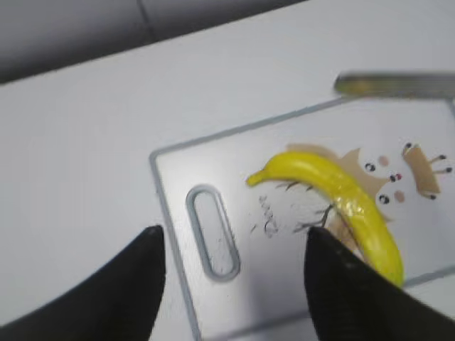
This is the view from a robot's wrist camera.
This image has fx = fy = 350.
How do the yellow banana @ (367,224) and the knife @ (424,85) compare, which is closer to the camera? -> the yellow banana
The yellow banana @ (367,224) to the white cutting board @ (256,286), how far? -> 13 centimetres
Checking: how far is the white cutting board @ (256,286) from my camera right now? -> 37 centimetres
